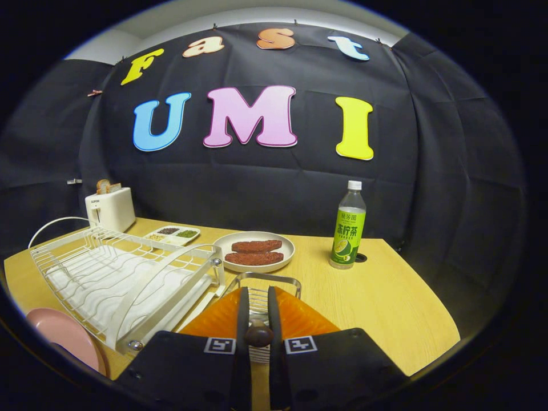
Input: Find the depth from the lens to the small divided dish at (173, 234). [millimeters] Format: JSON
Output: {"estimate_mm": 498}
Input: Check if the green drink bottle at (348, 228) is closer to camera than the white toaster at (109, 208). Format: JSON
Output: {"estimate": true}
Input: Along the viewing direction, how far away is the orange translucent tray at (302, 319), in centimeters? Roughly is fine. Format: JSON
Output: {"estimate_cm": 9}
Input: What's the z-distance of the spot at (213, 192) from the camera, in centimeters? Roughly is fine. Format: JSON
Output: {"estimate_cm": 67}
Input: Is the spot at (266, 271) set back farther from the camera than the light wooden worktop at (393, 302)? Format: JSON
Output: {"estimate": true}
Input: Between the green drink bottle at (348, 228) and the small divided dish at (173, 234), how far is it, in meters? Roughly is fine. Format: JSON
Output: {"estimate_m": 0.48}
